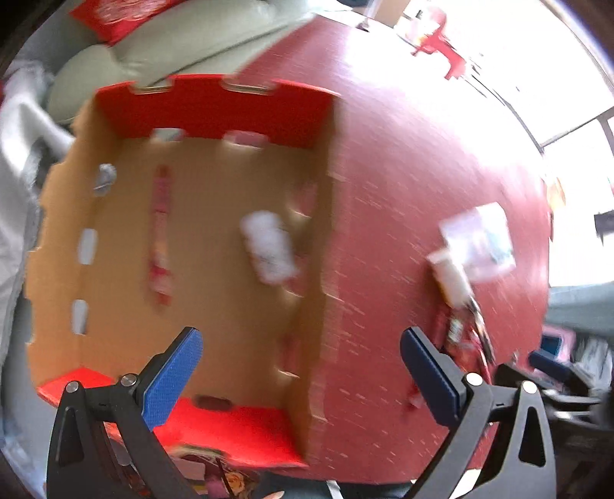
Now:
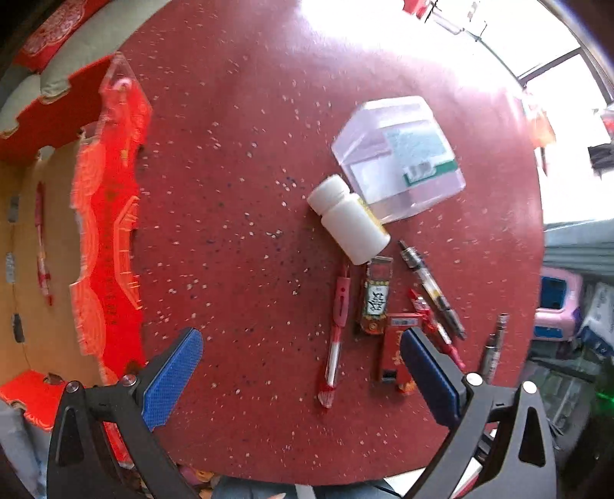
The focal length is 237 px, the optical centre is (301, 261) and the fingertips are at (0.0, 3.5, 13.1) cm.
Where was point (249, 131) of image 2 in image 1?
[396, 200]
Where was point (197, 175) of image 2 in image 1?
[363, 225]
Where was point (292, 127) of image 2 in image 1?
[421, 205]
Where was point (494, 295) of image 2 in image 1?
[513, 337]
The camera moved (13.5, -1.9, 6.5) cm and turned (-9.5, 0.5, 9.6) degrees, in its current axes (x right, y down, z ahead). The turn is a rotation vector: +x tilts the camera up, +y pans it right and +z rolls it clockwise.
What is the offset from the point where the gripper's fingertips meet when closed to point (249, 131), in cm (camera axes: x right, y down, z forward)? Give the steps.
In image 1: (396, 200)
Lens distortion: too large to triangulate
Depth ≈ 17.2 cm
Right of the camera ≈ -4.3 cm
Down from the camera ≈ -10.8 cm
From the fingertips = (right, down, depth) - fingertips = (-4.3, -10.8, 17.2) - (0.0, 3.5, 13.1) = (-4.3, -14.3, 4.1) cm
If I closed now, would that point be between the fingertips? no
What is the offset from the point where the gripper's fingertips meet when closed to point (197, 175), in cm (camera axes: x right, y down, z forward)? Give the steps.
In image 1: (363, 225)
Lens distortion: too large to triangulate
Depth ≈ 16.6 cm
Right of the camera ≈ -8.3 cm
Down from the camera ≈ -6.8 cm
From the fingertips = (right, down, depth) - fingertips = (-8.3, -6.8, 16.6) - (0.0, 3.5, 13.1) = (-8.3, -10.3, 3.5) cm
If I closed now, would that point be between the fingertips? no
